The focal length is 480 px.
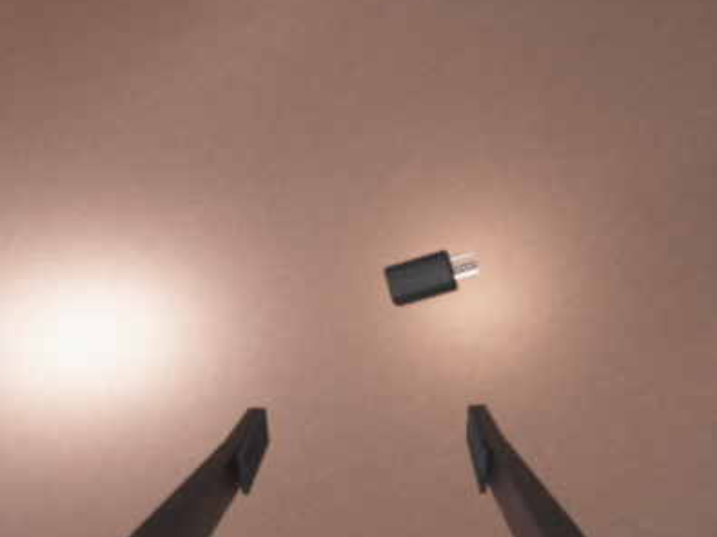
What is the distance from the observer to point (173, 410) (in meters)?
0.419

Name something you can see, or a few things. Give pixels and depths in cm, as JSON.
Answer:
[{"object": "plug", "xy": [425, 276], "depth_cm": 33.5}]

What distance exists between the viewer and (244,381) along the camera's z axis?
0.404m

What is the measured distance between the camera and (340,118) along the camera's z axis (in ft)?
1.309

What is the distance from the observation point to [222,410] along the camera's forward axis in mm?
407

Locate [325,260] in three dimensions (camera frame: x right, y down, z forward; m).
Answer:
(-0.027, -0.006, 0.393)

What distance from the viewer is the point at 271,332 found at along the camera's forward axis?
1.315ft

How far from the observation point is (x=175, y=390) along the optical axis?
420 mm

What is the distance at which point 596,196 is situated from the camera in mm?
343

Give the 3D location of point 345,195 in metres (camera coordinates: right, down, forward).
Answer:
(-0.010, -0.059, 0.393)

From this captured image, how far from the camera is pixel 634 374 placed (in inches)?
12.90
